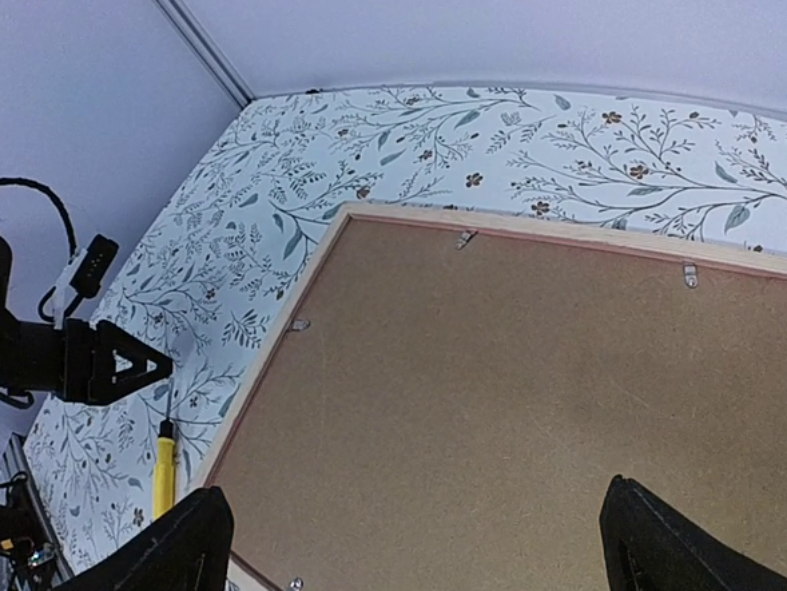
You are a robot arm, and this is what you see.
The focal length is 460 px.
[request] Of the two ends of the x-interval covering the yellow-handled screwdriver at (163,472) and the small metal clip at (294,587), which, left or right, is set by the small metal clip at (294,587)?
[reply] Right.
[request] If tape were laid horizontally from the left edge of the picture, which would it reach using less tape, the small metal clip at (294,587) or the yellow-handled screwdriver at (163,472)?
[reply] The yellow-handled screwdriver.
